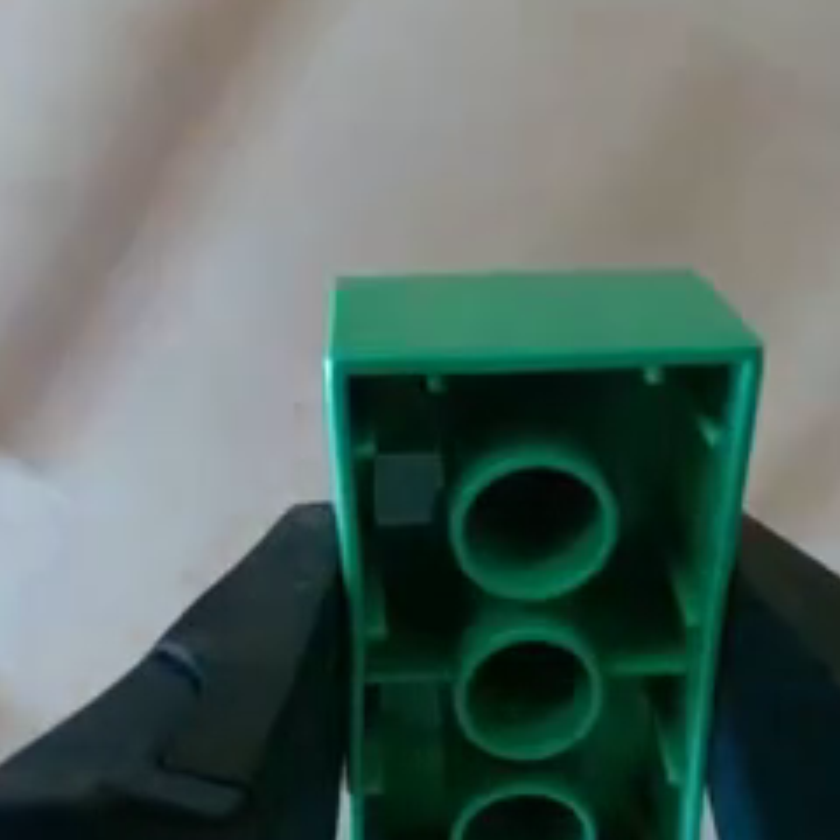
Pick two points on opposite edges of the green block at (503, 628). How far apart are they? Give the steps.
Physical span ≈ 2.8 cm
Opposite edges: (353, 632), (720, 624)
Span in the image = √((720 − 353)² + (632 − 624)²) = 367 px
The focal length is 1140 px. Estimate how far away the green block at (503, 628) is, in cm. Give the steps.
Depth = focal length × physical span ÷ span in the image = 1140 × 2.8 ÷ 367 = 8.7 cm
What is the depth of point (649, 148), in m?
0.152
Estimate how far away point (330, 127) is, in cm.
15.7
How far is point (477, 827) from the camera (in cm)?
9.8
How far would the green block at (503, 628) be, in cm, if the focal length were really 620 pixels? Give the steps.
Depth = focal length × physical span ÷ span in the image = 620 × 2.8 ÷ 367 = 4.7 cm
